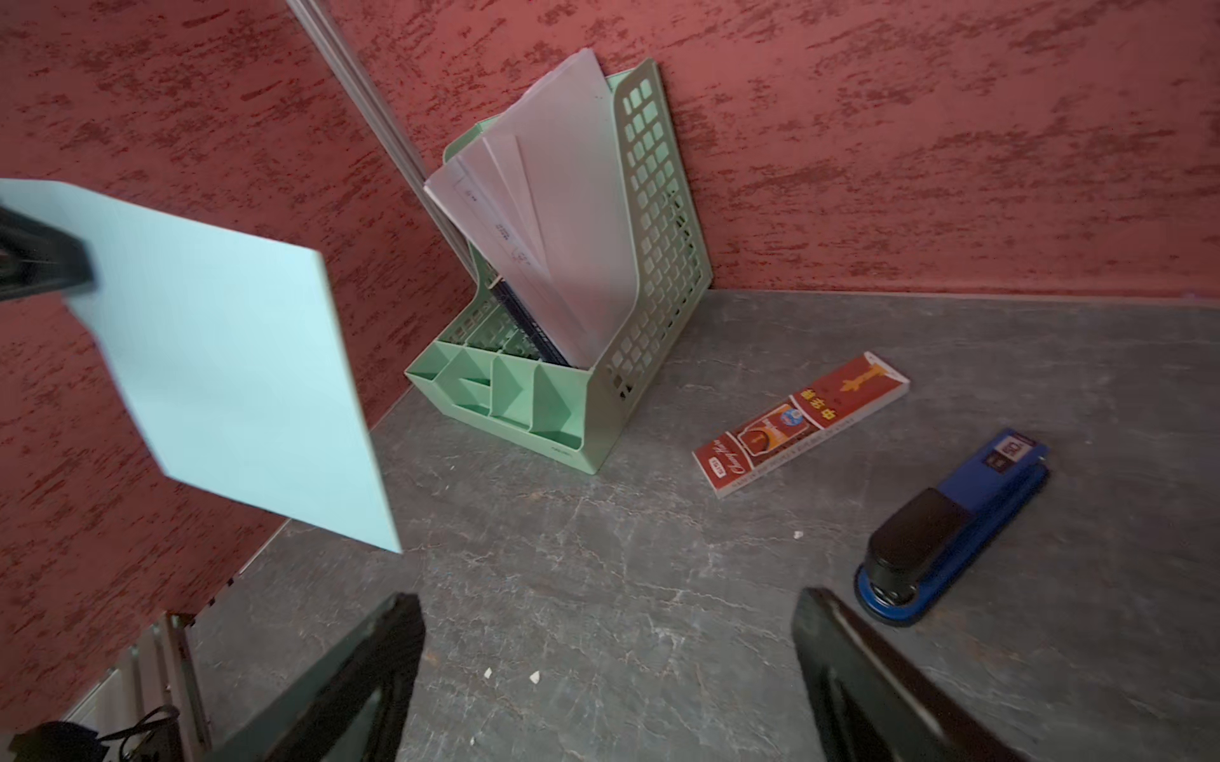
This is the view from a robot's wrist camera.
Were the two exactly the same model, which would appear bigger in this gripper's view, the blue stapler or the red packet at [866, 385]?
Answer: the blue stapler
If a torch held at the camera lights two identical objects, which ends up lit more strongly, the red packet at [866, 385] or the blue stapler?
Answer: the blue stapler
